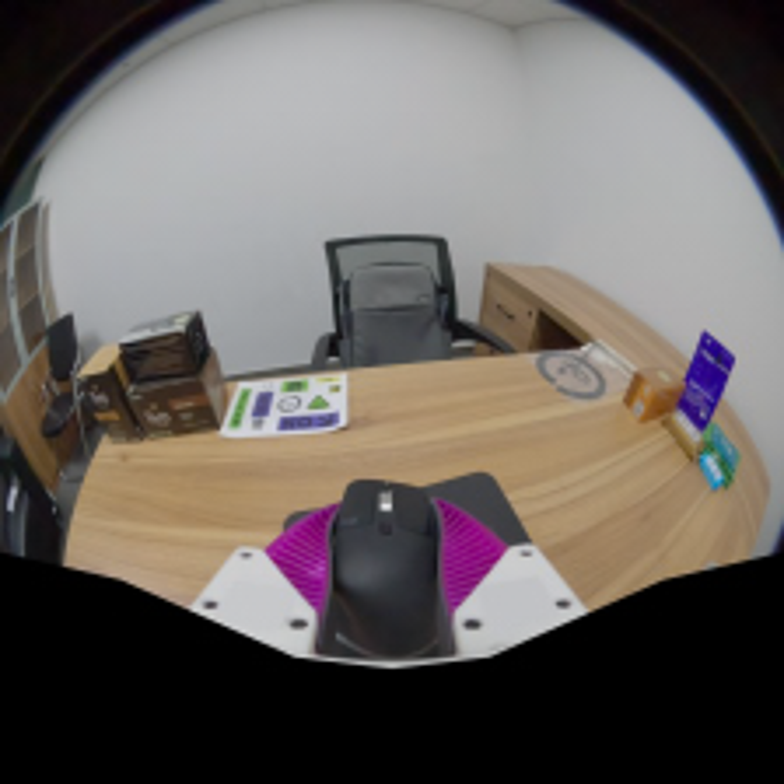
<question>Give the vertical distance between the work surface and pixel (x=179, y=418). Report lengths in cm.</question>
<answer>~3.6 centimetres</answer>
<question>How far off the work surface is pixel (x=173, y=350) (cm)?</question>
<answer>~13.9 centimetres</answer>
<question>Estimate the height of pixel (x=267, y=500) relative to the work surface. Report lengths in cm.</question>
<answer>~0.0 centimetres</answer>
